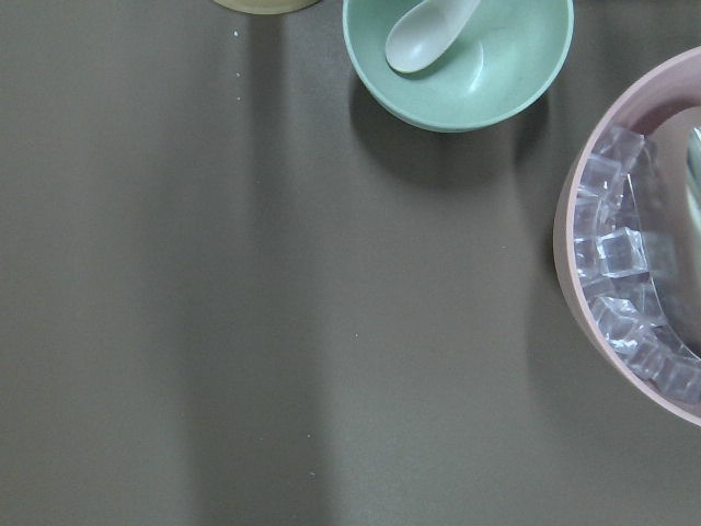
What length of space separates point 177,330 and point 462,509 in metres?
0.225

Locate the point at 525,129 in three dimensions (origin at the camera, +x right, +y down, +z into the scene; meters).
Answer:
(0.120, -0.091, 0.350)

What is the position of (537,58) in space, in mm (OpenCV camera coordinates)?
(117, -128, 319)

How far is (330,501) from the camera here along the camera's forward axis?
0.337 m

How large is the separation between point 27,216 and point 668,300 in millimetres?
410

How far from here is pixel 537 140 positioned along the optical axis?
349 mm

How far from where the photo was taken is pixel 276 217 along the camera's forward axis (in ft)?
1.147

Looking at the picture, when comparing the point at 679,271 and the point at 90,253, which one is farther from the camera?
the point at 90,253

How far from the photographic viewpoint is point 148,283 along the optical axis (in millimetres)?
349

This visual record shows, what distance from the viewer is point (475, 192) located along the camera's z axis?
1.140 feet

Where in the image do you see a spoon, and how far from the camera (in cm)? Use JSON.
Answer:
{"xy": [422, 38], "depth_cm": 34.3}

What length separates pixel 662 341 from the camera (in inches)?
10.94

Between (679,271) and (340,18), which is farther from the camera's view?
(340,18)

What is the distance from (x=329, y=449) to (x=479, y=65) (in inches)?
11.06

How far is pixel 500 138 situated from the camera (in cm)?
35.0

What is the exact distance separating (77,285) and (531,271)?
0.312 m

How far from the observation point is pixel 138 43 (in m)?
0.359
